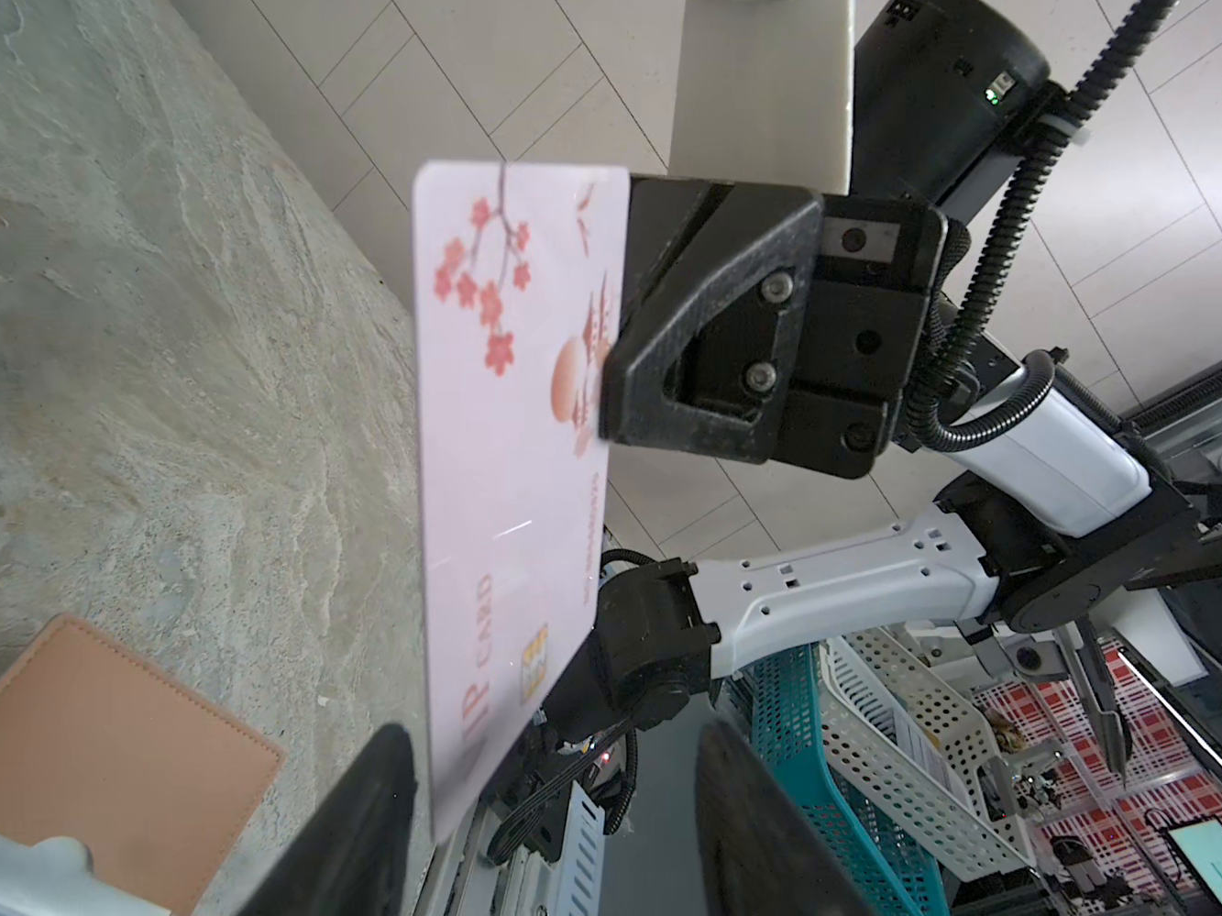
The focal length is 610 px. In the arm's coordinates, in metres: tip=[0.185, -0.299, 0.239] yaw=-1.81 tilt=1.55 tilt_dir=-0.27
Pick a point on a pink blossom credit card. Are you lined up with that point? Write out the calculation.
Pink blossom credit card: at (519, 230)
Where the gripper would land, going straight down: below the picture
Error right in the picture ~ -0.054 m
Error up in the picture ~ 0.017 m
Picture right, in the arm's axes = (cos(yaw), sin(yaw)) = (cos(-1.81), sin(-1.81)) = (-0.237, -0.972)
Picture up, in the arm's axes = (-sin(yaw), cos(yaw)) = (0.972, -0.237)
Move = error right * picture right + error up * picture up = -0.054 * (-0.237, -0.972) + 0.017 * (0.972, -0.237) = (0.029, 0.048) m
New position = tip + move = (0.185, -0.299) + (0.029, 0.048) = (0.214, -0.251) m
Distance to move = sqrt(0.029**2 + 0.048**2) = 0.056 m
Lined up (within 0.02 m)? 0.056 >= 0.02, so no
